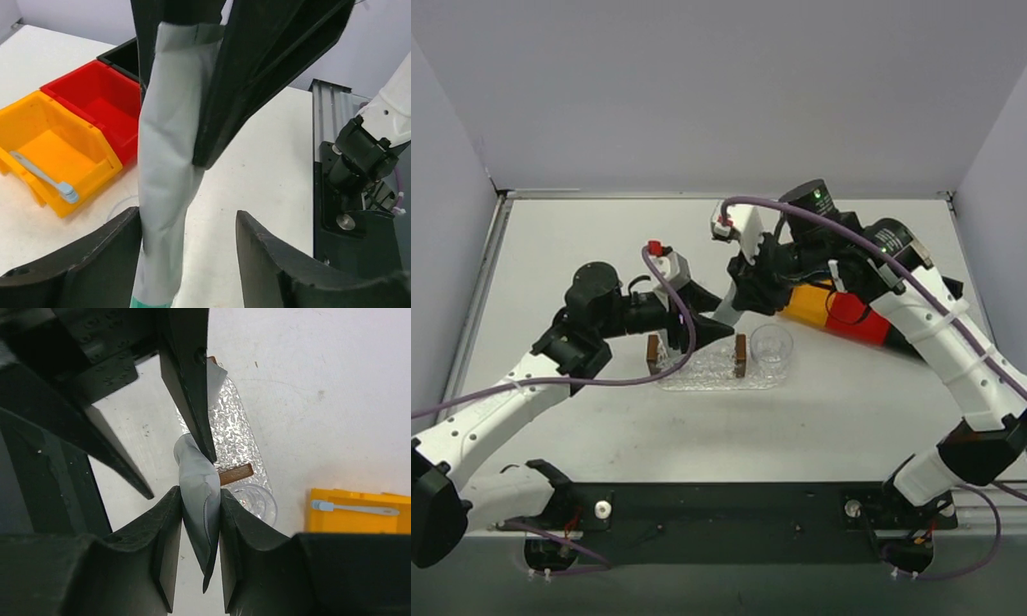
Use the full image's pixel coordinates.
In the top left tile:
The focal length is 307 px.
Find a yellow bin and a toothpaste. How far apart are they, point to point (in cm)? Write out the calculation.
Yellow bin: at (4, 130), depth ~ 46.3 cm
Toothpaste: at (164, 177), depth ~ 11.8 cm
Offset across the image ~ 29.1 cm
Depth offset = 46.3 - 11.8 = 34.5 cm
Straight-line distance = sqrt(offset across the image**2 + depth offset**2) = sqrt(29.1**2 + 34.5**2) = 45.1 cm
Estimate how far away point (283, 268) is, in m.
0.077
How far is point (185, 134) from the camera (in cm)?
10.9
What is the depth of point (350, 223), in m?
0.487
